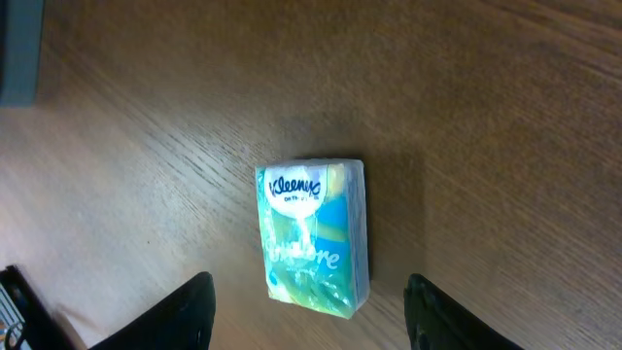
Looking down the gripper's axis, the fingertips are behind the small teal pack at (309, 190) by 56 mm.
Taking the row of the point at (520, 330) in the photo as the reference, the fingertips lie above it.
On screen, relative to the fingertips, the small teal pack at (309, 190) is higher.
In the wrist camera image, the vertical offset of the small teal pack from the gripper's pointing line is 4 mm up.
